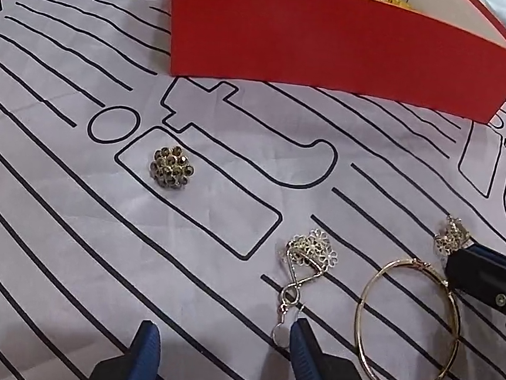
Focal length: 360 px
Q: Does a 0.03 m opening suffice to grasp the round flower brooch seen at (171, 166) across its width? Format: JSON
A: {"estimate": true}
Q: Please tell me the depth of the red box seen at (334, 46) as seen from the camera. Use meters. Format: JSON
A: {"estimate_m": 0.165}
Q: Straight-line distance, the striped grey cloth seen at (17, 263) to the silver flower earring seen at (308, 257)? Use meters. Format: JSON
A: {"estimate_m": 0.120}
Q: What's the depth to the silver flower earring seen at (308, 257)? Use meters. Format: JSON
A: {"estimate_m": 0.146}
